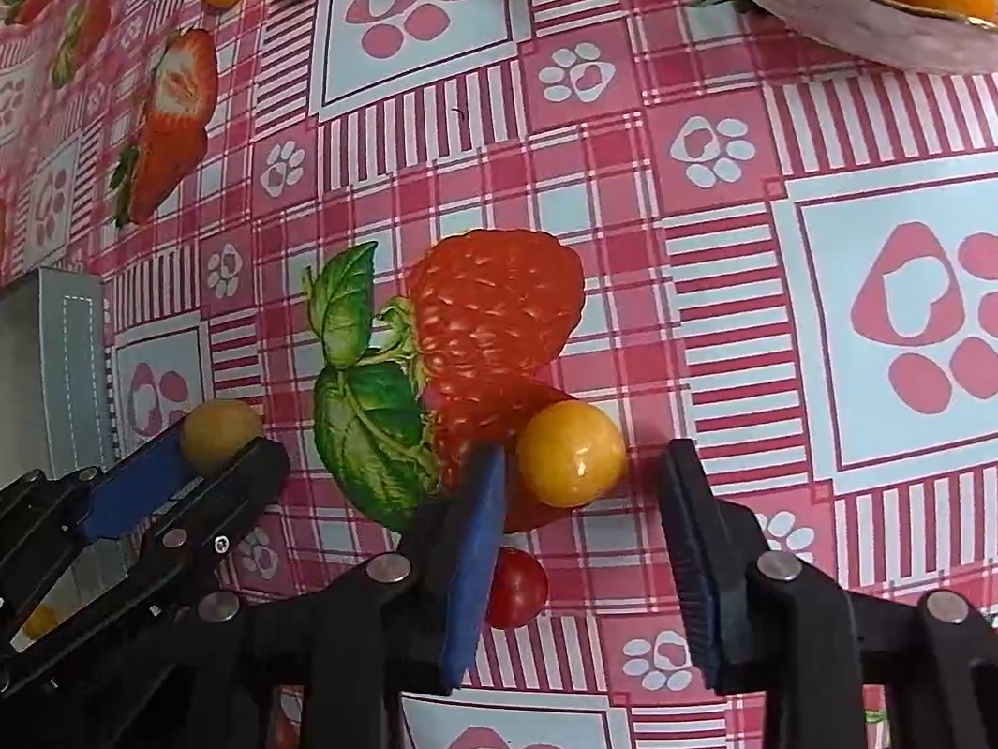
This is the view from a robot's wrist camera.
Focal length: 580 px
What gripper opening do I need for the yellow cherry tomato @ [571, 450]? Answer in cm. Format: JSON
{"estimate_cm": 2.2}

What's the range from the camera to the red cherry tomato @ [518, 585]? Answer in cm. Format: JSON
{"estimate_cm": 11.9}

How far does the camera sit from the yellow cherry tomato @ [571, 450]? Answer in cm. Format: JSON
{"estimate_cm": 11.4}

